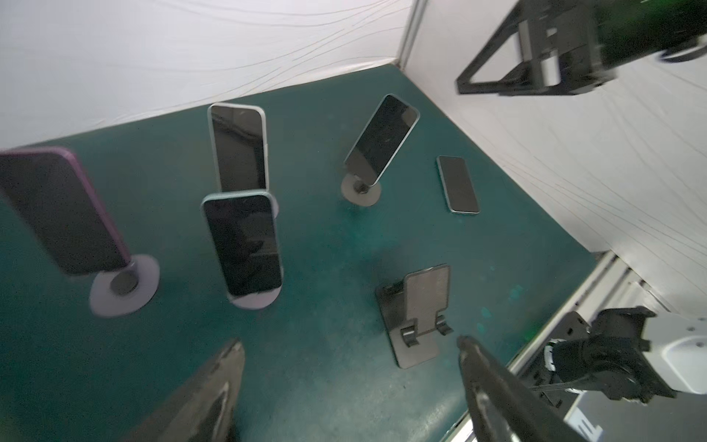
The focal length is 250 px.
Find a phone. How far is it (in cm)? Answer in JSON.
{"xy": [236, 212], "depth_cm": 26.6}
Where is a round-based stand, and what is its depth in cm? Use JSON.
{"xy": [123, 289], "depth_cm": 34.8}
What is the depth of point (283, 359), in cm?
34.4
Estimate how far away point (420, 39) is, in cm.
74.1
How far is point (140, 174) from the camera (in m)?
0.447
